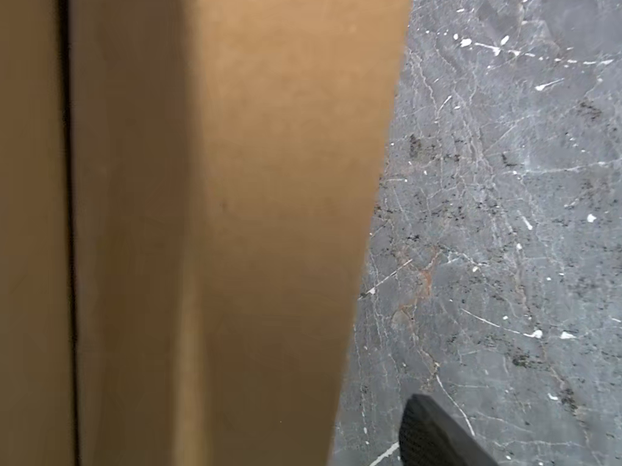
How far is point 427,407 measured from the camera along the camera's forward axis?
0.10 metres

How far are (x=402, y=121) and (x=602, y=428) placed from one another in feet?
0.59

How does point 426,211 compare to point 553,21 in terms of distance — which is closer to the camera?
point 553,21

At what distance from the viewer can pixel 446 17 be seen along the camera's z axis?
0.26 meters

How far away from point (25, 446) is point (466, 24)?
277 mm

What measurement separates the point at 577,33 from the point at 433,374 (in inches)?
7.50

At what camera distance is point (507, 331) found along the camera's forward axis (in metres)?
0.25

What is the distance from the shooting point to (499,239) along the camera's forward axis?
9.79 inches

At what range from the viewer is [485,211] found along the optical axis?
9.92 inches

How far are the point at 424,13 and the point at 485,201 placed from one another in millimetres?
117

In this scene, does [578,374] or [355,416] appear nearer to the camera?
[578,374]

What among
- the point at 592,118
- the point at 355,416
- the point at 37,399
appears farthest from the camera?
the point at 355,416

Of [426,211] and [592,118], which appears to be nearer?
[592,118]

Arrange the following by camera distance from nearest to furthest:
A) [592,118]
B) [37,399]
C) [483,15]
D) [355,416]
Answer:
1. [37,399]
2. [592,118]
3. [483,15]
4. [355,416]

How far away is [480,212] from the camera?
0.833ft

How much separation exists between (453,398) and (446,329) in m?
0.04

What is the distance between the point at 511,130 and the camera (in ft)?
0.79

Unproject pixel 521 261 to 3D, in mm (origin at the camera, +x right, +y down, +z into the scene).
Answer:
(108, 13, 243)

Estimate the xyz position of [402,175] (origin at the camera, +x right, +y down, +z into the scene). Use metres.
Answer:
(0.057, -0.036, 0.281)

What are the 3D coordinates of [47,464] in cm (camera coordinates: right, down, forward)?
(-5.6, 4.5, 8.2)

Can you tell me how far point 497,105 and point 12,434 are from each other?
25.7 cm

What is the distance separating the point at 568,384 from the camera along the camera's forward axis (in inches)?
9.22

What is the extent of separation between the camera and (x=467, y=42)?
0.25 meters
